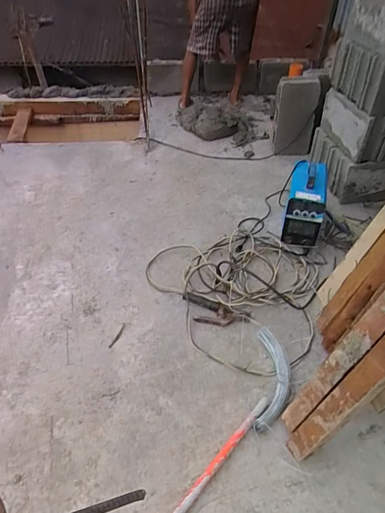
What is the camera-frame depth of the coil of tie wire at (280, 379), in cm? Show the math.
Opposite edges: (266, 327), (261, 432)
True size parallel to the image plane ≈ 30.4 cm
Size in pixels = √((266 - 261)² + (432 - 327)²) = 105 px
Focal length ≈ 360 px
Distance from the camera = focal length × true size / size in pixels = 360 × 30.4 / 105 = 104.2 cm
